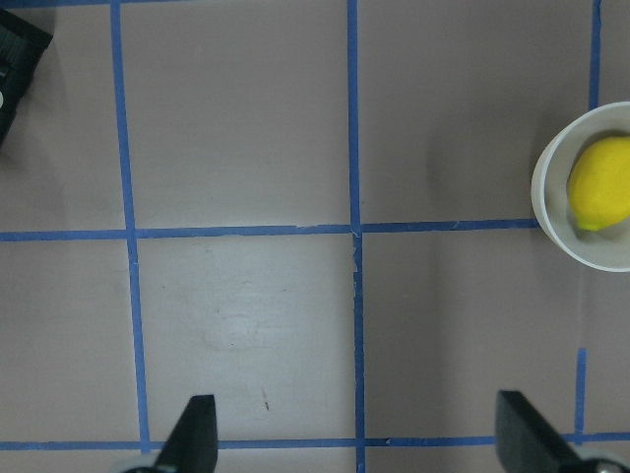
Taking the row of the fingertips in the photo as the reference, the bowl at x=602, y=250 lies above it.
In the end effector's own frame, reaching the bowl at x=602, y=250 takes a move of 27.0 centimetres right, 1.2 centimetres up and 29.9 centimetres forward.
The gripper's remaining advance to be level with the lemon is 27.3 centimetres.
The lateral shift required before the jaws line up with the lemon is 24.7 centimetres right.
